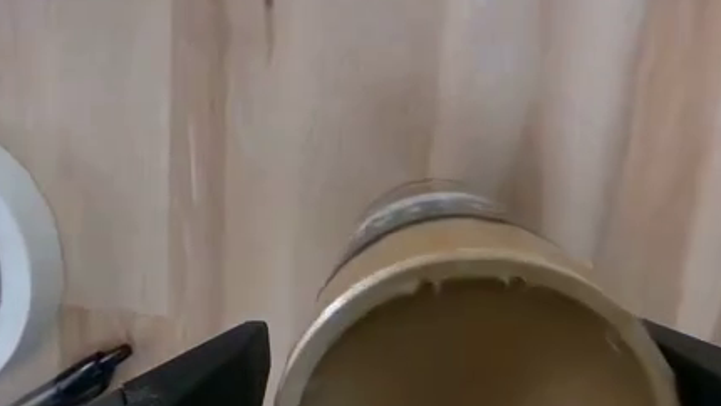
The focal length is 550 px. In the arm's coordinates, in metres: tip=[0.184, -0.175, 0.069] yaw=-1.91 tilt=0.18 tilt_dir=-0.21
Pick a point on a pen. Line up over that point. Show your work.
Pen: pixel (42, 400)
Where the gripper would land: (432, 339)
Gap right in the image ≈ -0.135 m
Gap up in the image ≈ -0.052 m
Image right, in the arm's axes = (cos(yaw), sin(yaw)) = (cos(-1.91), sin(-1.91)) = (-0.333, -0.943)
Image up, in the arm's axes = (-sin(yaw), cos(yaw)) = (0.943, -0.333)
Move = gap right × image right + gap up × image up = -0.135 × (-0.333, -0.943) + (-0.052) × (0.943, -0.333) = (-0.004, 0.145) m
Goal = tip + move = (0.184, -0.175) + (-0.004, 0.145) = (0.180, -0.030) m
Length of the move = √((-0.004)² + 0.145²) = 0.145 m
Lined up before the move (within 0.02 m)? 0.145 ≥ 0.02, so no
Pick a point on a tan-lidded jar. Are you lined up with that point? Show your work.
Tan-lidded jar: pixel (472, 376)
Where the gripper would land: (432, 339)
Gap right in the image ≈ 0.005 m
Gap up in the image ≈ 0.005 m (measured parallel to the ground, though from here the point appears below the landing spot)
Image right, in the arm's axes = (cos(yaw), sin(yaw)) = (cos(-1.91), sin(-1.91)) = (-0.333, -0.943)
Image up, in the arm's axes = (-sin(yaw), cos(yaw)) = (0.943, -0.333)
Move = gap right × image right + gap up × image up = 0.005 × (-0.333, -0.943) + 0.005 × (0.943, -0.333) = (0.003, -0.006) m
Goal = tip + move = (0.184, -0.175) + (0.003, -0.006) = (0.187, -0.181) m
Length of the move = √(0.003² + (-0.006)²) = 0.007 m
Lined up (within 0.02 m)? 0.007 < 0.02, so yes
